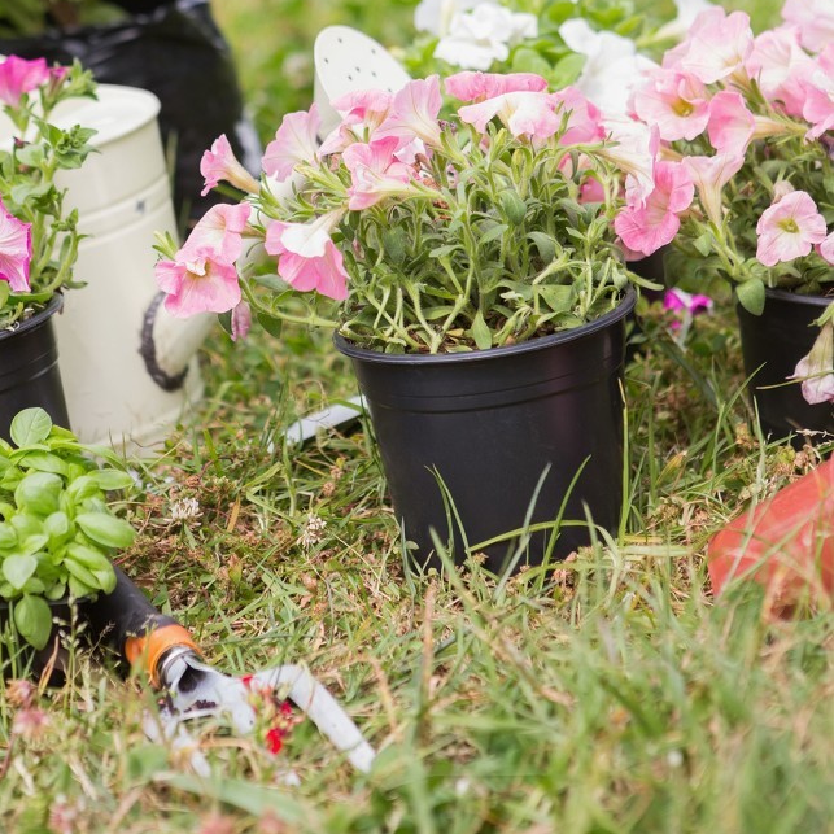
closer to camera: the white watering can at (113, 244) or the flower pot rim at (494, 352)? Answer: the flower pot rim
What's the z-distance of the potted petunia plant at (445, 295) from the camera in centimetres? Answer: roughly 98.2 centimetres
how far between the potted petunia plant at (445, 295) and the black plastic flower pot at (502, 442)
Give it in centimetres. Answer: roughly 6.9 centimetres
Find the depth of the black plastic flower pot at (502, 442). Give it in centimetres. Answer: roughly 97.0 centimetres
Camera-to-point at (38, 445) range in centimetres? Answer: roughly 96.6 centimetres
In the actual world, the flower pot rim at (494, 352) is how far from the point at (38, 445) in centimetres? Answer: roughly 20.3 centimetres
